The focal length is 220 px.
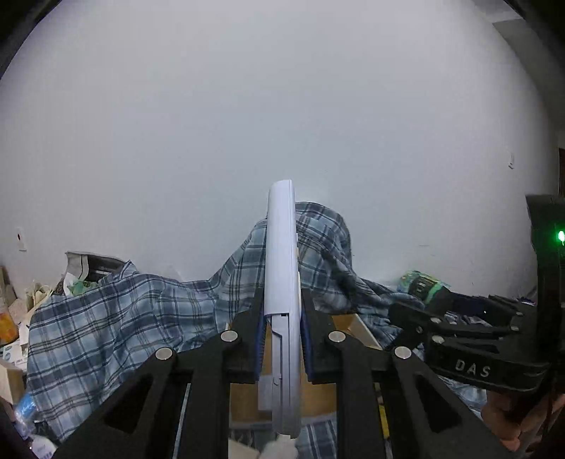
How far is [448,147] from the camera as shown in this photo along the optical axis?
471 mm

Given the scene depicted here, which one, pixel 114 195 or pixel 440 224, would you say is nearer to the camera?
pixel 114 195

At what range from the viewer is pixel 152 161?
1.233 ft

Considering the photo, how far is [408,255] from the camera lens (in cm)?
56.5

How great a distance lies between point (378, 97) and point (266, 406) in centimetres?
63.4

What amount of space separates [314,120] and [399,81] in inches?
11.06

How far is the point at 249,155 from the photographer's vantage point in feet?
1.354

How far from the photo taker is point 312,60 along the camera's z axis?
354 millimetres

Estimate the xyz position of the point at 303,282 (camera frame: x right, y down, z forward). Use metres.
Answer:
(0.034, 0.069, 0.339)

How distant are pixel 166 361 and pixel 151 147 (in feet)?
1.470

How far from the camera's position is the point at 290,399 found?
0.073 metres

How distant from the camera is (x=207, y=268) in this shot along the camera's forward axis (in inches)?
18.57

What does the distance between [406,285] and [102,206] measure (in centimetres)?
77.3

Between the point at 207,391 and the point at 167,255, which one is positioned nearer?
the point at 207,391

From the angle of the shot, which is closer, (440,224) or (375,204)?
(375,204)

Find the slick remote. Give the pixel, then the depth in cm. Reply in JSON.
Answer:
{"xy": [281, 282], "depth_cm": 10.1}

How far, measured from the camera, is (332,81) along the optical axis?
0.379 meters

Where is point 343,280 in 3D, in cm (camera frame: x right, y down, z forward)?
(11.1, 7.5, 37.4)
